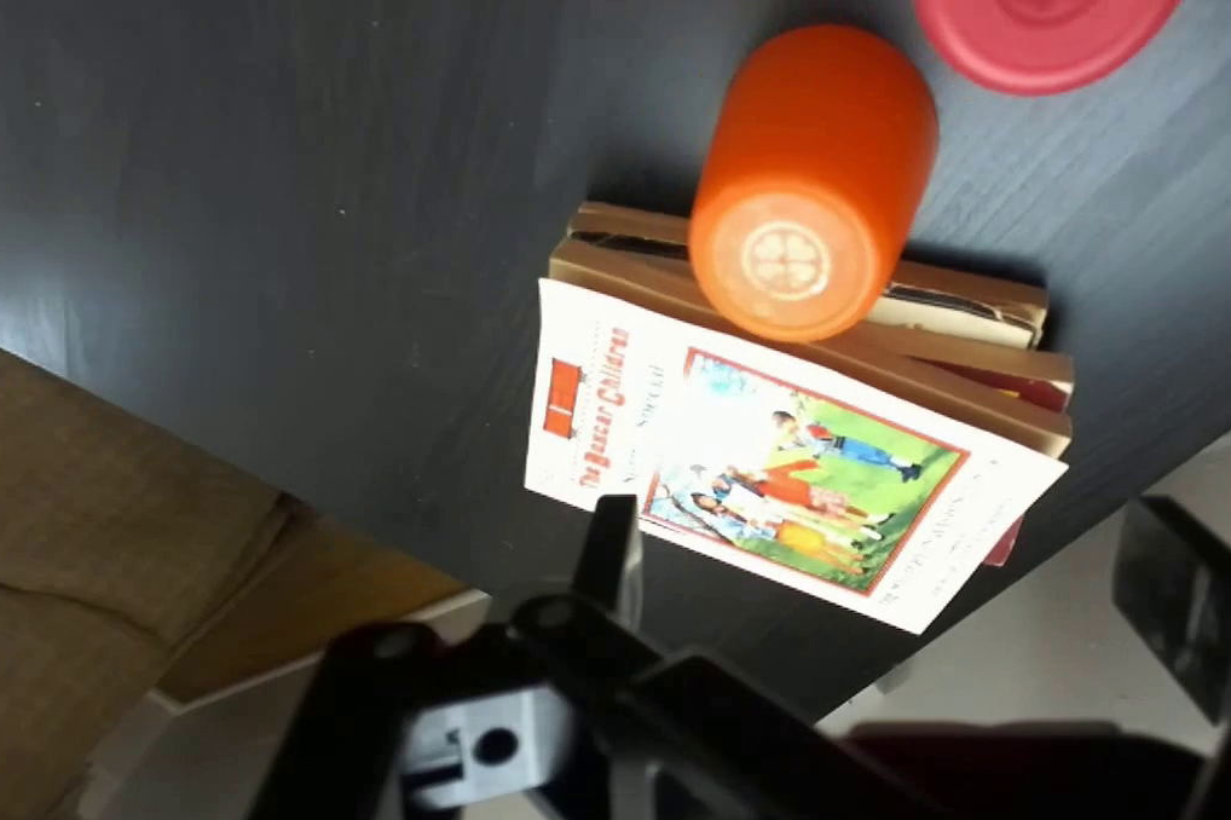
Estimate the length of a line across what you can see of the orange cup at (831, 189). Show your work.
True span ≈ 6.1 cm
Edge pixels: (709, 149), (913, 217)
Span in pixels = √((913 - 709)² + (217 - 149)²) = 215 px
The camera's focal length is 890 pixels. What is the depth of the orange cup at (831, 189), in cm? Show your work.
Depth = focal length · true span / span in pixels = 890 · 6.1 / 215 = 25.3 cm
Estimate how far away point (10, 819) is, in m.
0.914
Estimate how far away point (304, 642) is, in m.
1.738
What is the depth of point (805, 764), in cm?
8.2
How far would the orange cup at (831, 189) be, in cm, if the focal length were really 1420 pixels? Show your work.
Depth = focal length · true span / span in pixels = 1420 · 6.1 / 215 = 40.3 cm
